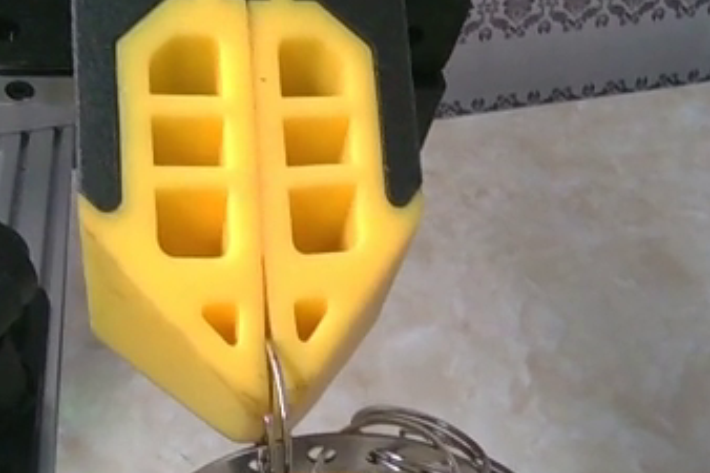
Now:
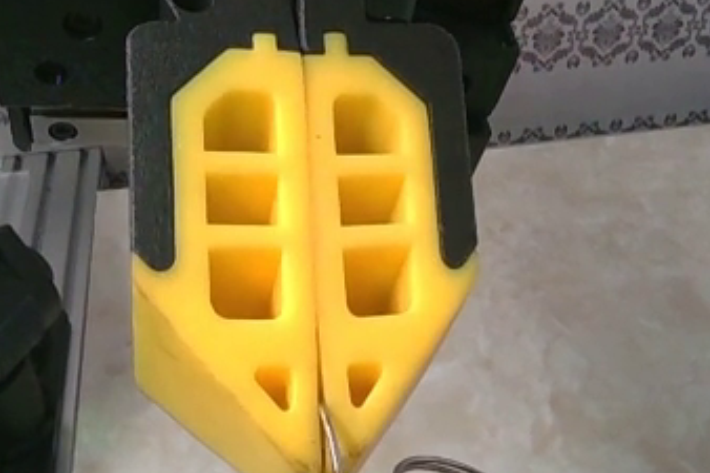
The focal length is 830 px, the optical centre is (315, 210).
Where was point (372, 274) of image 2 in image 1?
[321, 214]
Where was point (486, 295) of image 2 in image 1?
[462, 260]
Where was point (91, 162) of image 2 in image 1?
[65, 143]
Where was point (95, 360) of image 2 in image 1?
[75, 336]
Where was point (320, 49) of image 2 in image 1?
out of view
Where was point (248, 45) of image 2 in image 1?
out of view
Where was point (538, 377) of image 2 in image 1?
[515, 338]
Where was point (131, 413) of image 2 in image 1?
[112, 387]
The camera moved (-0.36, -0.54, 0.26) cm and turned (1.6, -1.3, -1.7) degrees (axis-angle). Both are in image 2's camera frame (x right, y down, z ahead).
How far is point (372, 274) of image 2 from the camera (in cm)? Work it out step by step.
Same point in image 1: (321, 214)
Lens distortion: small
With the camera's turn undone = (321, 214) rotated by (-1.6, 1.3, 1.7) degrees = (339, 238)
Shift in y = 238 − 274 = -36 px
Pixels from centre = 238 − 210 = 28 px
Depth = (focal length × move down − pixels from centre × move ahead) ÷ shift = (830 × (-0.54) − 28 × 0.26) ÷ (-36) = (-448.2 − 7.28) ÷ (-36) = -455.48 ÷ (-36) = 12.7 cm
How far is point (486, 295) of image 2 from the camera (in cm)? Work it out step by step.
Same point in image 1: (462, 260)
Lens distortion: small
With the camera's turn undone = (462, 260) rotated by (-1.6, 1.3, 1.7) degrees = (480, 288)
Shift in y = 288 − 295 = -7 px, too small to triangulate
Depth ≈ 60.9 cm
